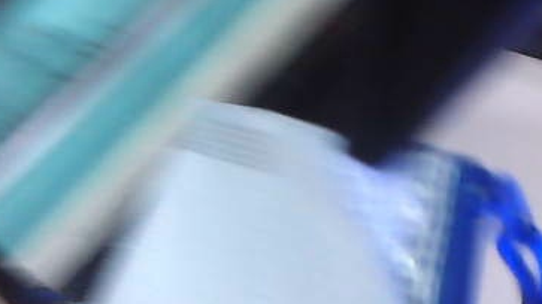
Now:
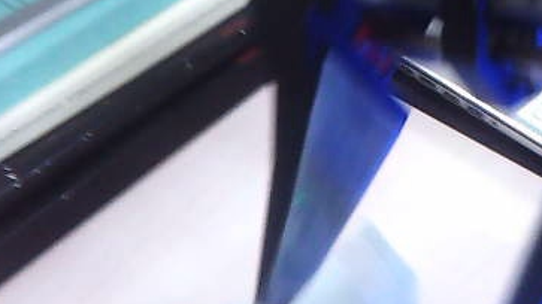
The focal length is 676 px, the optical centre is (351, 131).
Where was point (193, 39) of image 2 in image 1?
[281, 49]
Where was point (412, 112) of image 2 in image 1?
out of view
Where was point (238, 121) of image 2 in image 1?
hidden
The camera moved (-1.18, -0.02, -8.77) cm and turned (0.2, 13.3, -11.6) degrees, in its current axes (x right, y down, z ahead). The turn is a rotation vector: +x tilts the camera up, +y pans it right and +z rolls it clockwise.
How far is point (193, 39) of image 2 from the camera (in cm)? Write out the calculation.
Same point in image 1: (281, 49)
Lens distortion: small
Without the rotation = (281, 49) rotated by (-0.2, -13.3, 11.6) degrees = (136, 18)
Disparity in x = 136 - 193 = -57 px
Pixels from centre = 136 - 351 = -215 px
Depth = (focal length · move right - pixels from centre · move ahead) / disparity = (676 · (-1.18) - (-215) · (-8.77)) / (-57) = (-797.68 - 1885.55) / (-57) = -2683.23 / (-57) = 47.1 cm
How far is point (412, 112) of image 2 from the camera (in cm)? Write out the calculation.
Same point in image 1: out of view, so can't triangulate
Estimated depth ≈ 48.7 cm
